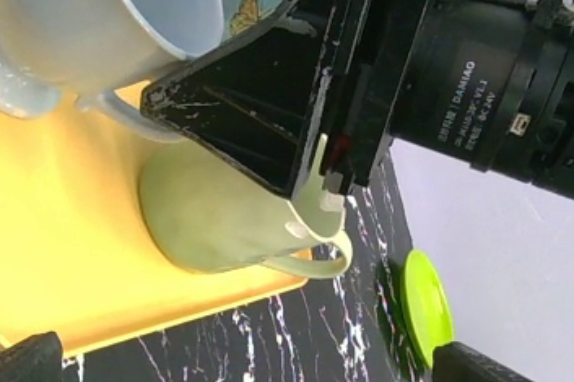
Would the mug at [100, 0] be left of centre in a horizontally flipped copy of this image? no
Viewing the camera frame correctly, on which side of the gripper is the mug, right or left? left
